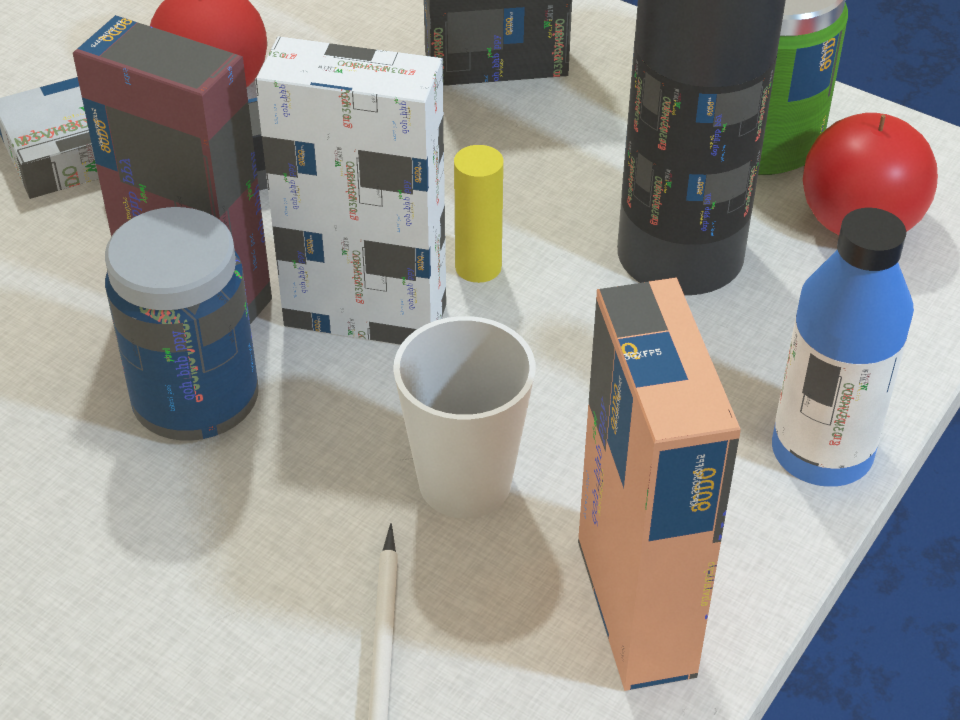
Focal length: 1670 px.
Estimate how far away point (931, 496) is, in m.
2.02
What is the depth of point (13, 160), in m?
1.05
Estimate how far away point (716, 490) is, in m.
0.69
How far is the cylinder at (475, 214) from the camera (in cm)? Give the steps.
Actual size ≈ 2.7 cm
Opposite edges: (455, 214), (502, 214)
Size in the image = 502 - 455 = 47 px
Distance from the camera = focal length · actual size / size in the image = 1670 · 2.7 / 47 = 95.9 cm
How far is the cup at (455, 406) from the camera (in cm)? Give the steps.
Actual size ≈ 10.1 cm
Opposite edges: (434, 508), (475, 317)
Size in the image = √((475 - 434)² + (508 - 317)²) = 195 px
Distance from the camera = focal length · actual size / size in the image = 1670 · 10.1 / 195 = 86.5 cm
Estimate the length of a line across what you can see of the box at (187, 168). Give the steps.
Actual size ≈ 8.8 cm
Opposite edges: (99, 179), (254, 160)
Size in the image = √((254 - 99)² + (179 - 160)²) = 156 px
